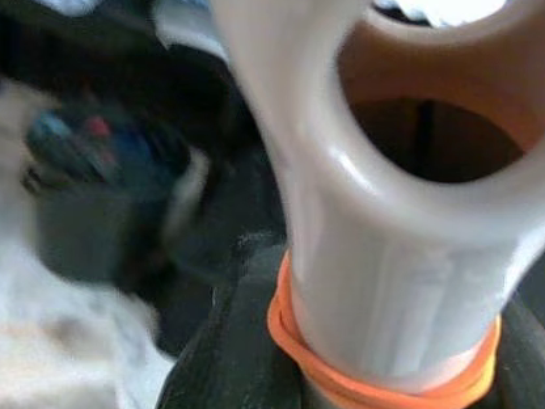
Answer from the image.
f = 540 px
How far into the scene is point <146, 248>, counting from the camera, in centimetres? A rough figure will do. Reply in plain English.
Point <146, 248> sits 103 centimetres from the camera.

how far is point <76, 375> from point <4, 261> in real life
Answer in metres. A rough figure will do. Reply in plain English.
Point <4, 261> and point <76, 375> sit about 0.28 metres from each other.

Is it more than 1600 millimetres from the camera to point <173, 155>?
No.

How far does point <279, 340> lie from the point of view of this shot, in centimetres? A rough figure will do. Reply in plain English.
The z-distance from the camera to point <279, 340> is 6 centimetres.

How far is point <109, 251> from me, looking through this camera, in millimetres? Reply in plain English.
The range from the camera to point <109, 251> is 994 millimetres.

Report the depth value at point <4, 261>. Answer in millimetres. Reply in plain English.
The depth of point <4, 261> is 1038 millimetres.

